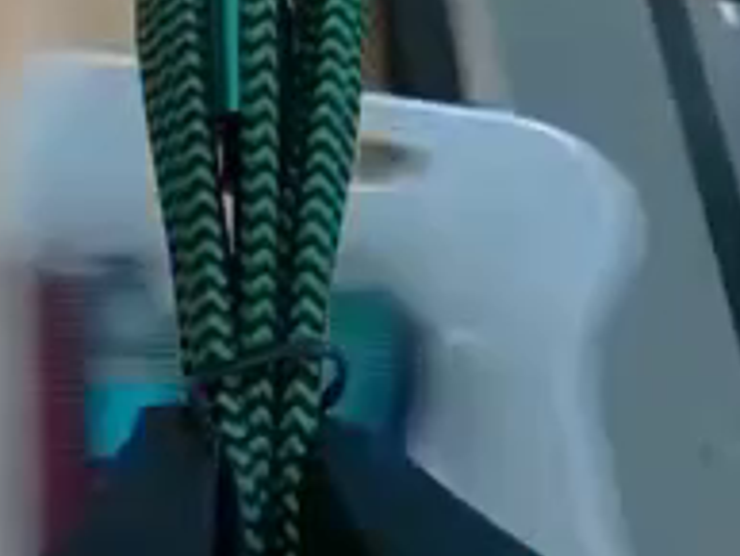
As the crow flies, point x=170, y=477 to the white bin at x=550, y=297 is two hundred twenty-seven millimetres.
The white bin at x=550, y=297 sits three hundred ten millimetres from the camera.
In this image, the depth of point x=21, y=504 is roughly two hundred eighty-one millimetres.
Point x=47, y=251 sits three hundred eight millimetres from the camera.
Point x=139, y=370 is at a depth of three hundred five millimetres.
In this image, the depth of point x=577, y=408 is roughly three hundred six millimetres.
